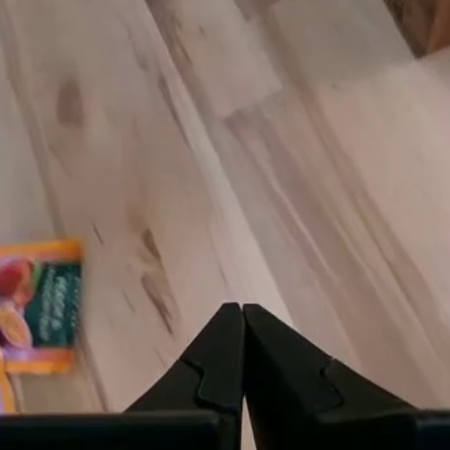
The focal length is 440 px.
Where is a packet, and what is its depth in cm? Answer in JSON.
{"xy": [22, 278], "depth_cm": 22.6}
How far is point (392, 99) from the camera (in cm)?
19.6
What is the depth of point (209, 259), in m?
0.20
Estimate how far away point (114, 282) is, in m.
0.21
